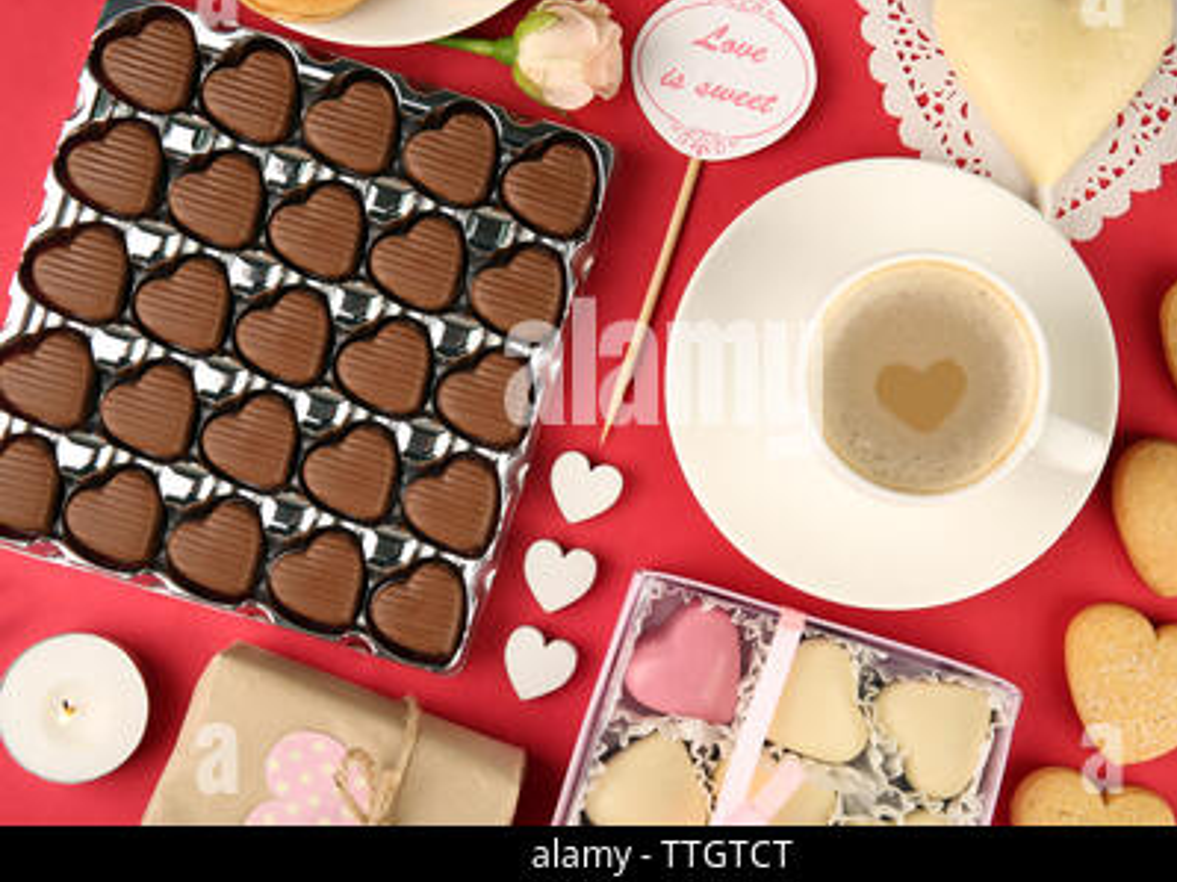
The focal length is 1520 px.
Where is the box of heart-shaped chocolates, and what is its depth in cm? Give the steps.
Location: (780, 721)
Endpoints: (591, 709), (1010, 738)
Size in the image = √((1010 - 591)² + (738 - 709)²) = 420 px
Physical size ≈ 11.9 cm
Distance from the camera = focal length × physical size / size in the image = 1520 × 11.9 / 420 = 43.1 cm
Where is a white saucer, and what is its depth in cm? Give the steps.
Location: (768, 432)
Endpoints: (856, 603), (886, 160)
Size in the image = √((886 - 856)² + (603 - 160)²) = 444 px
Physical size ≈ 12.2 cm
Distance from the camera = focal length × physical size / size in the image = 1520 × 12.2 / 444 = 41.8 cm
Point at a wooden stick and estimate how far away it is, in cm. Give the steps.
Location: (653, 293)
Endpoints: (603, 443), (697, 157)
Size in the image = √((697 - 603)² + (443 - 157)²) = 301 px
Physical size ≈ 8.9 cm
Distance from the camera = focal length × physical size / size in the image = 1520 × 8.9 / 301 = 44.9 cm
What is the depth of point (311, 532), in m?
0.440
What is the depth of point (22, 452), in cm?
43.6
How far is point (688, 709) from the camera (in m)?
0.430
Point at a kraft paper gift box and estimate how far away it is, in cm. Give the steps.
Location: (325, 756)
Endpoints: (178, 738), (520, 777)
Size in the image = √((520 - 178)² + (777 - 738)²) = 344 px
Physical size ≈ 9.7 cm
Distance from the camera = focal length × physical size / size in the image = 1520 × 9.7 / 344 = 42.9 cm
